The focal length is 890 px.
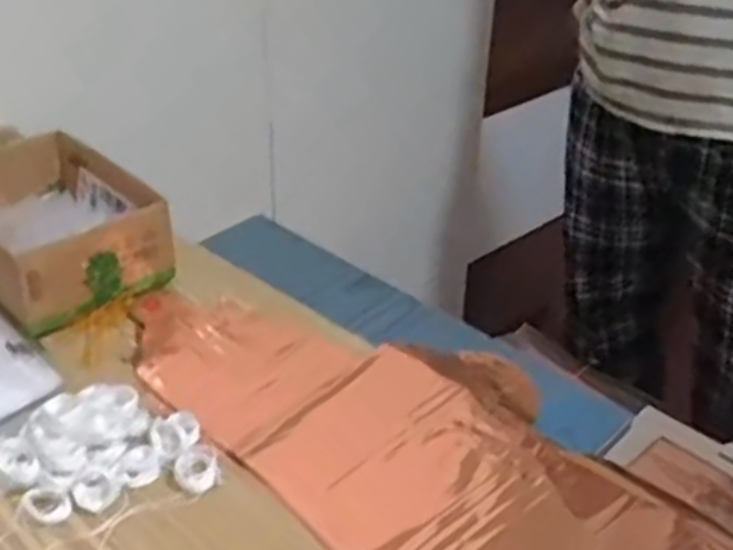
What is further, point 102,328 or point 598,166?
point 598,166

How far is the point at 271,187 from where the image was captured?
1.429 metres

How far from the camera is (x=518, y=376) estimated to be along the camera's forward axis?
25.13 inches

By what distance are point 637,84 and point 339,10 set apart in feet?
1.623

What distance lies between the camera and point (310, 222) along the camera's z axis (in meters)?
1.463

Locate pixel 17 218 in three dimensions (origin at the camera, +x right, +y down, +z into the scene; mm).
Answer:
(-292, -47, 745)

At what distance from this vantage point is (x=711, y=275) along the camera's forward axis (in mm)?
1153

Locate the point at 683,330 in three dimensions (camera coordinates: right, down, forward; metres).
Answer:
(0.452, 0.079, 1.256)

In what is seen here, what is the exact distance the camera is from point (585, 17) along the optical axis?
3.685 ft

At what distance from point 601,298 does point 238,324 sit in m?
0.803

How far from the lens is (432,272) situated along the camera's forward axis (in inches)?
61.46

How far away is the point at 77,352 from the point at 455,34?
94.3 centimetres

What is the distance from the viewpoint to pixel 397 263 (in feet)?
5.073

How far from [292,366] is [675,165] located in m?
0.659

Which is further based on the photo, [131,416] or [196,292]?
[196,292]

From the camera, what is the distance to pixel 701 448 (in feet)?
2.769

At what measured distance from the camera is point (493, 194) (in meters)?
1.658

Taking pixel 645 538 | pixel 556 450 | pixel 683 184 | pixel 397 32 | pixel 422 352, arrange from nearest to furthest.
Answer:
pixel 645 538
pixel 556 450
pixel 422 352
pixel 683 184
pixel 397 32

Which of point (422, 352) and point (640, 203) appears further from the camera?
point (640, 203)

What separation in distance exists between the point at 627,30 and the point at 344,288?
0.557 meters

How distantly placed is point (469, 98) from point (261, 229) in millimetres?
784

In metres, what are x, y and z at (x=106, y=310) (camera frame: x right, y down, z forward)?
(-0.198, 0.027, 0.679)

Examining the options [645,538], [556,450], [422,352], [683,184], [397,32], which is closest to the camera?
[645,538]
